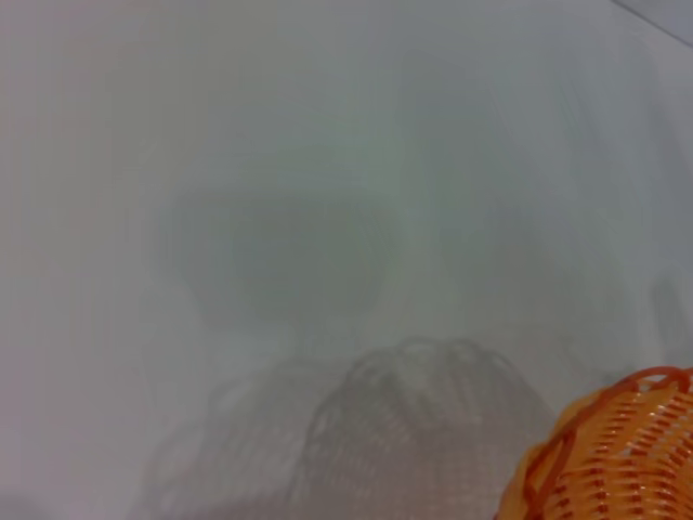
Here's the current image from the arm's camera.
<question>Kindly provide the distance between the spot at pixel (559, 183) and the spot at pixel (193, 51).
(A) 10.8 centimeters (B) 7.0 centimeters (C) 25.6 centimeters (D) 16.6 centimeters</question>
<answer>C</answer>
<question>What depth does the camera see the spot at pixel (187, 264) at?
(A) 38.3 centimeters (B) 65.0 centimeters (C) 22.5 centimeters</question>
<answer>C</answer>
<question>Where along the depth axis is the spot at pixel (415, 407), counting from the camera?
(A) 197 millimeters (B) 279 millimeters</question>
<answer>B</answer>
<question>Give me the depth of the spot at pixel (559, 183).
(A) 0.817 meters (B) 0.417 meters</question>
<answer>B</answer>
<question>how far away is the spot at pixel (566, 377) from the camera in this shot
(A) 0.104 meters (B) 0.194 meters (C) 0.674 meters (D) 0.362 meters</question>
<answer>D</answer>
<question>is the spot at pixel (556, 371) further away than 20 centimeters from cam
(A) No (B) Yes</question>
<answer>B</answer>
